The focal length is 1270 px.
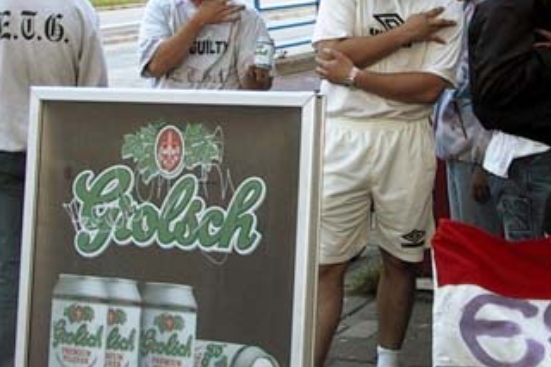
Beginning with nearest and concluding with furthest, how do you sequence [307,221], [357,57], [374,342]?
[307,221] → [357,57] → [374,342]

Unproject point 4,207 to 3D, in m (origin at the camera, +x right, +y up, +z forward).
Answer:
(-1.12, -0.09, 5.44)

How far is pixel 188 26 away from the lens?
5342 millimetres

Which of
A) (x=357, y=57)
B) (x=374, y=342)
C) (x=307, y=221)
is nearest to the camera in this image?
(x=307, y=221)

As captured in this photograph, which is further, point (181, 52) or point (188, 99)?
point (181, 52)

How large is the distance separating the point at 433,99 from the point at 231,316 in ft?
5.46

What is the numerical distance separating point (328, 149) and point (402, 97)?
0.37m

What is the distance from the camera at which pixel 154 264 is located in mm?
3687

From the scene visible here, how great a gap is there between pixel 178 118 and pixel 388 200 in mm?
1536

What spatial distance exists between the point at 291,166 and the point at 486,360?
0.77 meters

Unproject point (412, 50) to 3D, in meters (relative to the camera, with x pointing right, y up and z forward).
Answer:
(0.53, 0.52, 4.93)

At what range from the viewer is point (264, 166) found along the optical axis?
11.6ft

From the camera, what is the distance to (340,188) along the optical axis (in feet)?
16.3

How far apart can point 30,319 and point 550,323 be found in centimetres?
152

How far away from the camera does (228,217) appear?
359cm

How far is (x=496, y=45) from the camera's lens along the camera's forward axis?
4.16 meters

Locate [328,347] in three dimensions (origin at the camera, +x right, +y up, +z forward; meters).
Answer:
(0.21, -0.65, 5.16)

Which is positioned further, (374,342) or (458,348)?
(374,342)

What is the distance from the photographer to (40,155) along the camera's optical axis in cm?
386

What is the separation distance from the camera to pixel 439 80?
4.90 metres

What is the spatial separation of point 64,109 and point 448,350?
4.36ft

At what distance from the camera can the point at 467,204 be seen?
208 inches

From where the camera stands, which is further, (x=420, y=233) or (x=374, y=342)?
(x=374, y=342)
